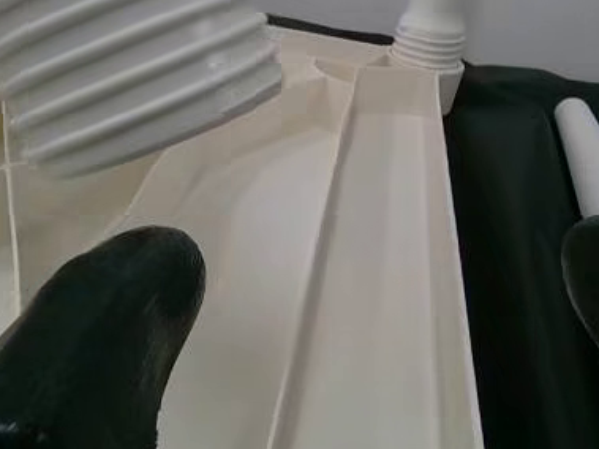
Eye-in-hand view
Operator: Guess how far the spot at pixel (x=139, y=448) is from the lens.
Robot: I'd estimate 7.9 centimeters.
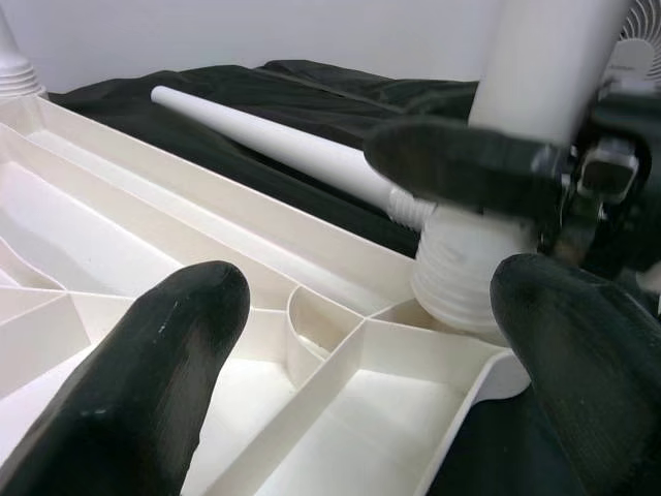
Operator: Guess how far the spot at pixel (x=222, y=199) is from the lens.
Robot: I'd estimate 30.7 centimeters.
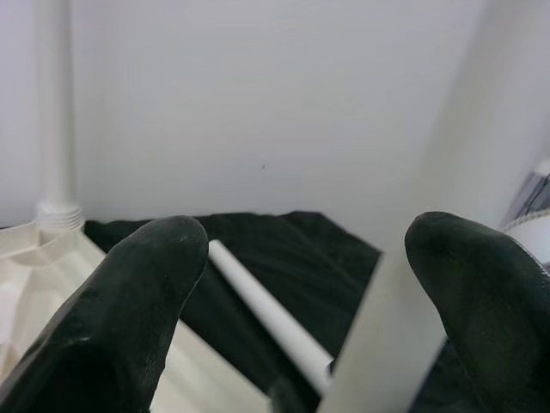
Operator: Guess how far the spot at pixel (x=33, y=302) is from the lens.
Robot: I'd estimate 35.8 centimeters.
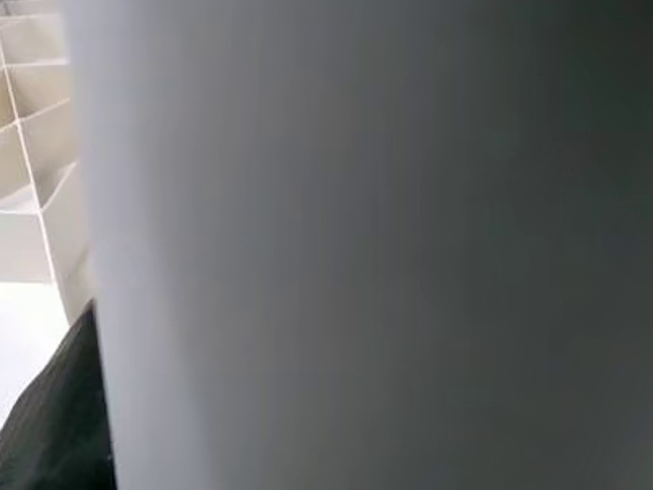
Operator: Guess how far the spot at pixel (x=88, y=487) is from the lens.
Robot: I'd estimate 6.4 centimeters.
